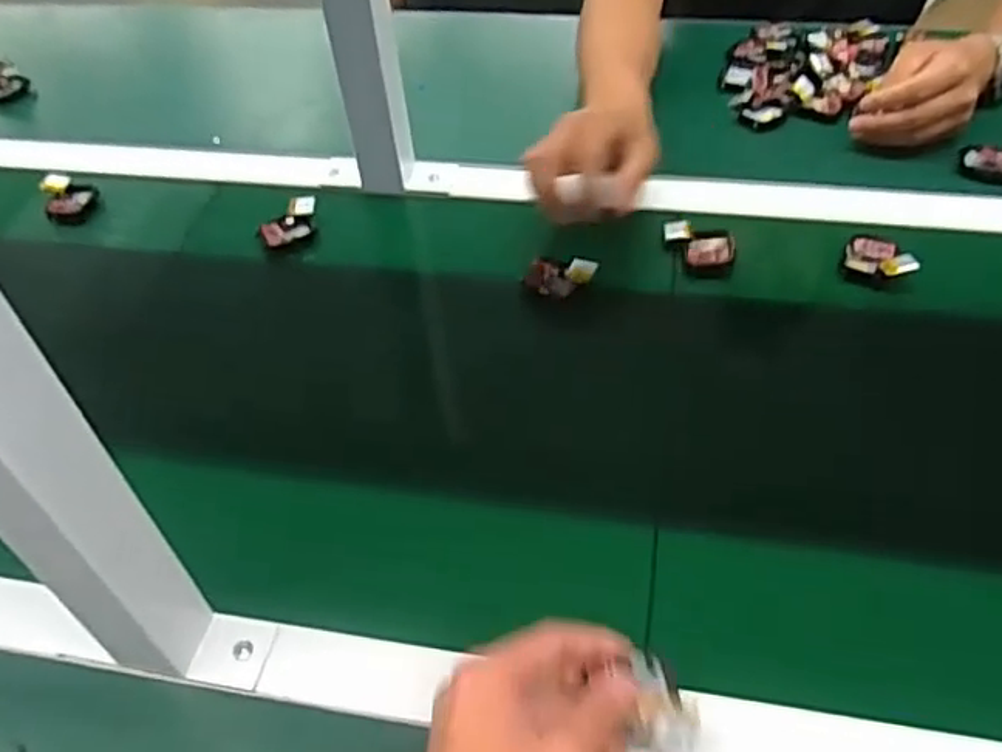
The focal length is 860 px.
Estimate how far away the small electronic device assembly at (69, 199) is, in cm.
76.9
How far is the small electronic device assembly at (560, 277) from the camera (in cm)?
65.6
